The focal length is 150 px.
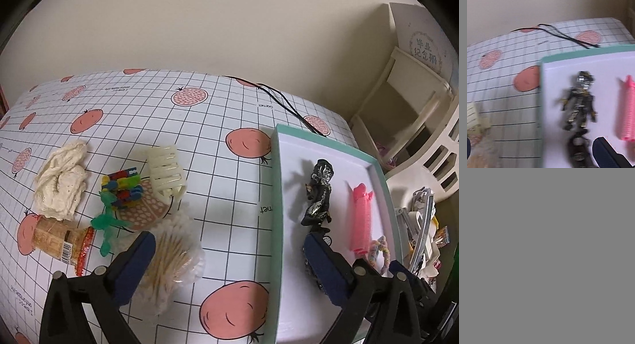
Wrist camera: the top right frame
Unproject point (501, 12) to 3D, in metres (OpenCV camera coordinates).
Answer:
(-0.160, -0.251, 0.443)

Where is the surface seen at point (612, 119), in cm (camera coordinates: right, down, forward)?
(9.8, 5.3, 21.2)

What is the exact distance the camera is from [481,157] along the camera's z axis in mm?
180

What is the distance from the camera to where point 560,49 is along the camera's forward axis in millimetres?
339

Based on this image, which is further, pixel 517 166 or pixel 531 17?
pixel 531 17

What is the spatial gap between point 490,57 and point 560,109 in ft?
0.824

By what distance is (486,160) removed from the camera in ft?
0.581

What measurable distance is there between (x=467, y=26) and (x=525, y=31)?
0.812ft

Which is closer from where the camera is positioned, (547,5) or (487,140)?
(487,140)

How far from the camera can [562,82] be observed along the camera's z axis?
273 mm

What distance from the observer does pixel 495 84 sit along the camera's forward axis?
30.8 cm

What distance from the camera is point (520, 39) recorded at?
397 mm

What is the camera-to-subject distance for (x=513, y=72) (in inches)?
12.55

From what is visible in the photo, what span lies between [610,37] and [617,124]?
8.99 inches

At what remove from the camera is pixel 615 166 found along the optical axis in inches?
2.79

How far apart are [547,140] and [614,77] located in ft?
0.541

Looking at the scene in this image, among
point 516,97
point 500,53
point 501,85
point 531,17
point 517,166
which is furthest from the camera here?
point 531,17

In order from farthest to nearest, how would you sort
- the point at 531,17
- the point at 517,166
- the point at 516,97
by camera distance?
the point at 531,17 > the point at 516,97 > the point at 517,166

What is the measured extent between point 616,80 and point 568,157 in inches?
6.22

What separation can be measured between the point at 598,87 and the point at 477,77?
0.279 m

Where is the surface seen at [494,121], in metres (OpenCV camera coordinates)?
(-0.102, 0.069, 0.249)

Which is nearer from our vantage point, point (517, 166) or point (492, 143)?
point (517, 166)

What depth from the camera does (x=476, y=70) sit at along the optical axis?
0.352 m
